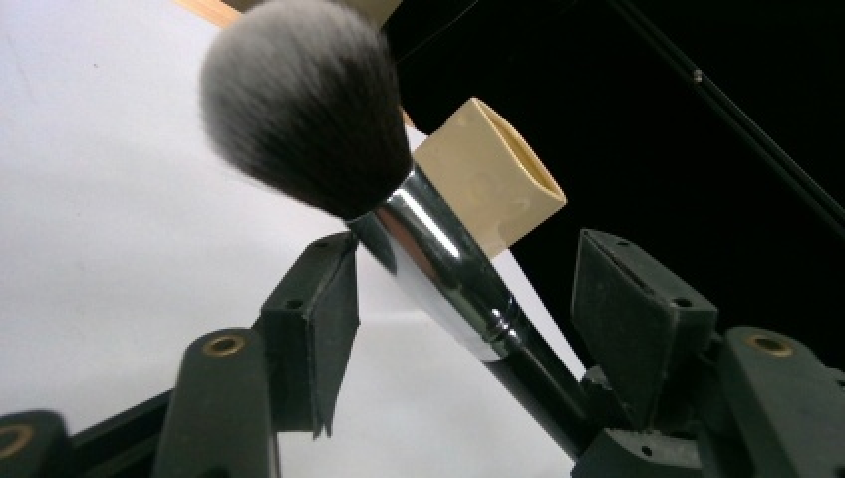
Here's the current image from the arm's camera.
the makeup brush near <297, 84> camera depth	65 millimeters
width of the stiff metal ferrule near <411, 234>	16 millimeters
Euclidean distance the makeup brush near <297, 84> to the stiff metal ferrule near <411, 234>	31 millimeters
